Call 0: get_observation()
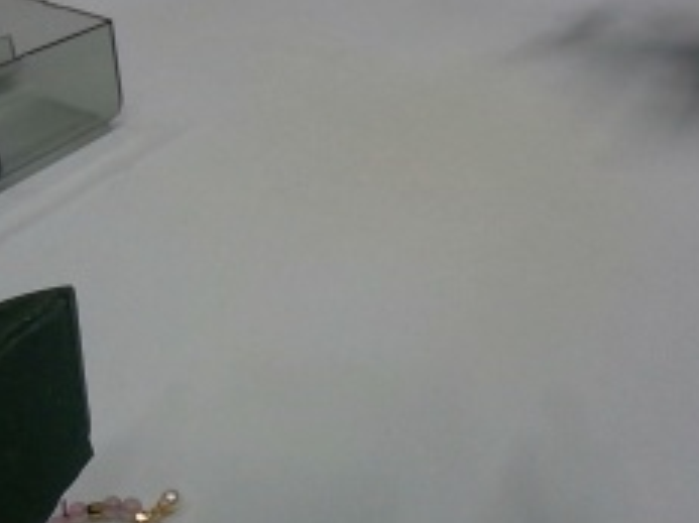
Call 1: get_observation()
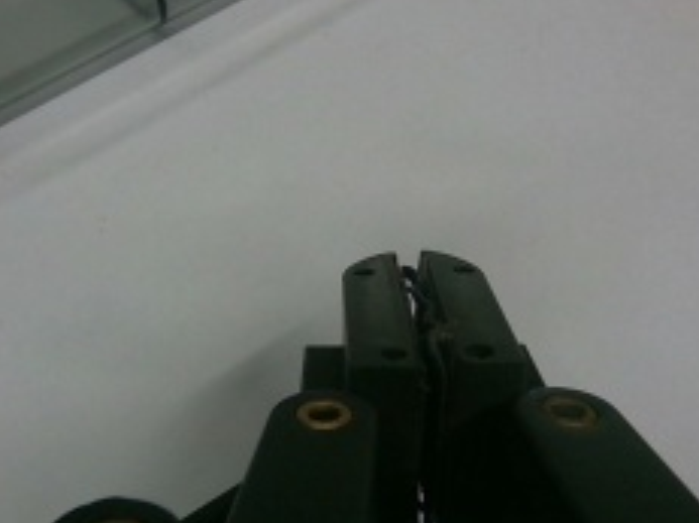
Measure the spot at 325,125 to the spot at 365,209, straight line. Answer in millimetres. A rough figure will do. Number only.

28

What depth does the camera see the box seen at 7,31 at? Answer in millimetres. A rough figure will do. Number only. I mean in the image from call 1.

153

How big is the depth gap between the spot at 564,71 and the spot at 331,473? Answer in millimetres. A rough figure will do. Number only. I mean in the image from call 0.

201

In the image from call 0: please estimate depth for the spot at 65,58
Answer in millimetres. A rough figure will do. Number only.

235

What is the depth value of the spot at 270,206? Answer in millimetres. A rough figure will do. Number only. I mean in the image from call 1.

158

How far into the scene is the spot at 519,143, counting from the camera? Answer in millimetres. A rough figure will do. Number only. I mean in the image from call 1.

168

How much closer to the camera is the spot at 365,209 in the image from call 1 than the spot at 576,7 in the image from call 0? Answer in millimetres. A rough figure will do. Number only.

283

